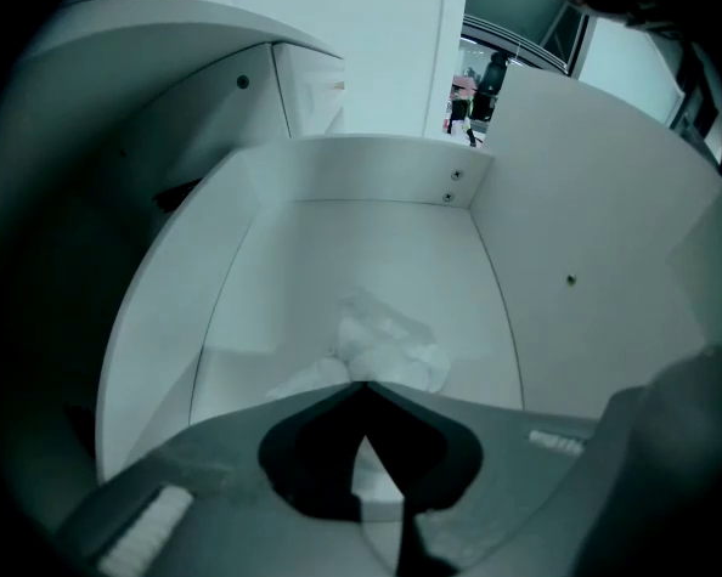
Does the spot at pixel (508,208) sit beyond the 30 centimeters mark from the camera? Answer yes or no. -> No.
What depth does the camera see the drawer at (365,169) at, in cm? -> That's 18.5 centimeters.
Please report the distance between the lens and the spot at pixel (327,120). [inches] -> About 10.8 inches from the camera.
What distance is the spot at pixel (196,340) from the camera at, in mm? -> 122 millimeters, roughly.
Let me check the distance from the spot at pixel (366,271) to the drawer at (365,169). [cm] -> My estimate is 11.9 centimeters.
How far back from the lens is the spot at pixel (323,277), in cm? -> Estimated at 16.5 centimeters.
